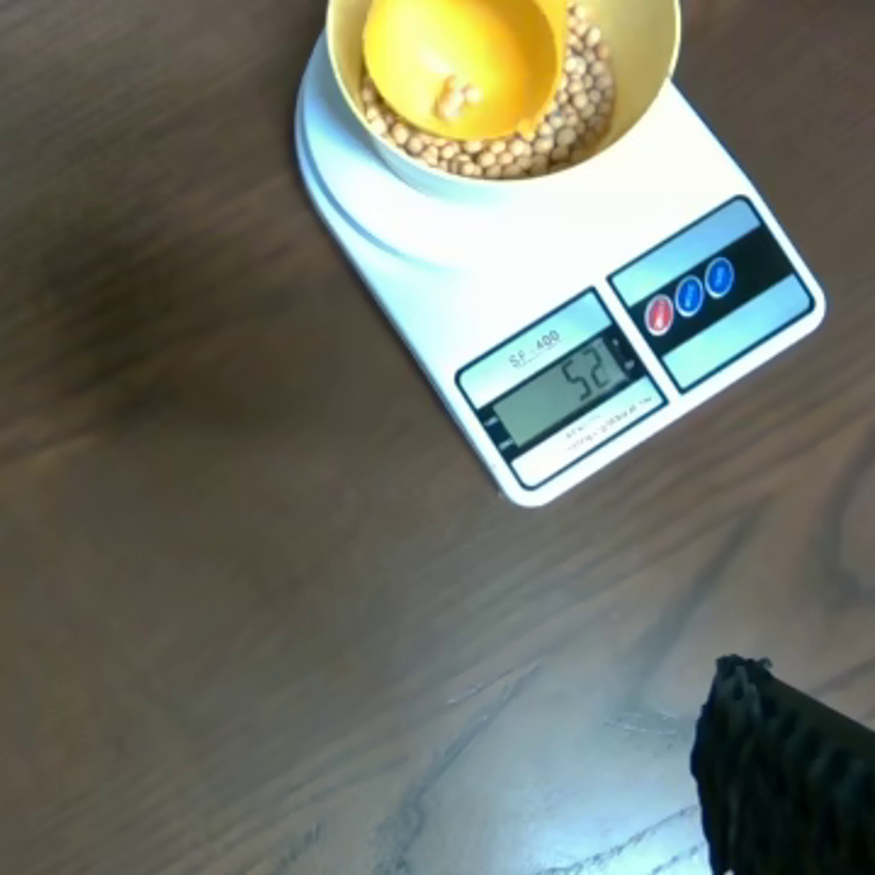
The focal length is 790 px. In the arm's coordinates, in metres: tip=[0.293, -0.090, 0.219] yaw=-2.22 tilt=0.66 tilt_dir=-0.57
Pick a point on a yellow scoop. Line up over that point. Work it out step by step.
Yellow scoop: pixel (487, 44)
Where the gripper would land: (363, 637)
Error right in the image: about 0.043 m
Error up in the image: about 0.201 m
Image right, in the arm's axes = (cos(yaw), sin(yaw)) = (cos(-2.22), sin(-2.22)) = (-0.605, -0.797)
Image up, in the arm's axes = (-sin(yaw), cos(yaw)) = (0.797, -0.605)
Move = error right * image right + error up * image up = 0.043 * (-0.605, -0.797) + 0.201 * (0.797, -0.605) = (0.134, -0.156) m
Goal = tip + move = (0.293, -0.090) + (0.134, -0.156) = (0.427, -0.246) m
Distance to move = sqrt(0.134^2 + (-0.156)^2) = 0.206 m
Lined up before the move (within 0.02 m)? 0.206 >= 0.02, so no
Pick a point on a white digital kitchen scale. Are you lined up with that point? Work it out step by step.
White digital kitchen scale: pixel (584, 307)
Where the gripper would land: (363, 637)
Error right in the image: about 0.088 m
Error up in the image: about 0.129 m
Image right, in the arm's axes = (cos(yaw), sin(yaw)) = (cos(-2.22), sin(-2.22)) = (-0.605, -0.797)
Image up, in the arm's axes = (-sin(yaw), cos(yaw)) = (0.797, -0.605)
Move = error right * image right + error up * image up = 0.088 * (-0.605, -0.797) + 0.129 * (0.797, -0.605) = (0.050, -0.148) m
Goal = tip + move = (0.293, -0.090) + (0.050, -0.148) = (0.343, -0.238) m
Distance to move = sqrt(0.050^2 + (-0.148)^2) = 0.156 m
Lined up (within 0.02 m)? 0.156 >= 0.02, so no
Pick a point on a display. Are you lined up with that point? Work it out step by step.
Display: pixel (584, 375)
Where the gripper would land: (363, 637)
Error right in the image: about 0.087 m
Error up in the image: about 0.102 m
Image right, in the arm's axes = (cos(yaw), sin(yaw)) = (cos(-2.22), sin(-2.22)) = (-0.605, -0.797)
Image up, in the arm's axes = (-sin(yaw), cos(yaw)) = (0.797, -0.605)
Move = error right * image right + error up * image up = 0.087 * (-0.605, -0.797) + 0.102 * (0.797, -0.605) = (0.029, -0.131) m
Goal = tip + move = (0.293, -0.090) + (0.029, -0.131) = (0.322, -0.221) m
Distance to move = sqrt(0.029^2 + (-0.131)^2) = 0.134 m
Lined up (within 0.02 m)? 0.134 >= 0.02, so no
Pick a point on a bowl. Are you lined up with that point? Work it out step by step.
Bowl: pixel (638, 37)
Where the gripper would land: (363, 637)
Error right in the image: about 0.100 m
Error up in the image: about 0.215 m
Image right, in the arm's axes = (cos(yaw), sin(yaw)) = (cos(-2.22), sin(-2.22)) = (-0.605, -0.797)
Image up, in the arm's axes = (-sin(yaw), cos(yaw)) = (0.797, -0.605)
Move = error right * image right + error up * image up = 0.100 * (-0.605, -0.797) + 0.215 * (0.797, -0.605) = (0.111, -0.210) m
Goal = tip + move = (0.293, -0.090) + (0.111, -0.210) = (0.404, -0.300) m
Distance to move = sqrt(0.111^2 + (-0.210)^2) = 0.238 m
Lined up (within 0.02 m)? 0.238 >= 0.02, so no
